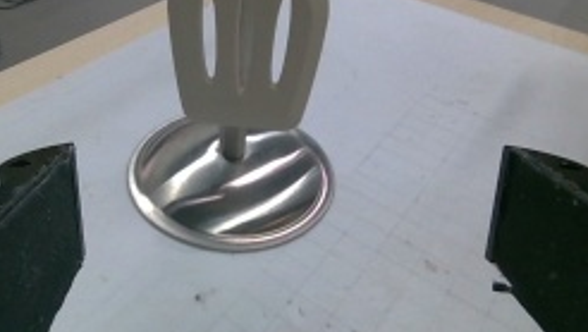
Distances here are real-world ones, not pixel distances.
How far does point column 584, row 244 sit from point column 8, row 120?
approximately 41.3 centimeters
Can you see whether point column 448, row 96 or point column 548, row 299 is farther from the camera?
point column 448, row 96
For this image, determine the depth of point column 333, row 244.
approximately 34.1 centimeters
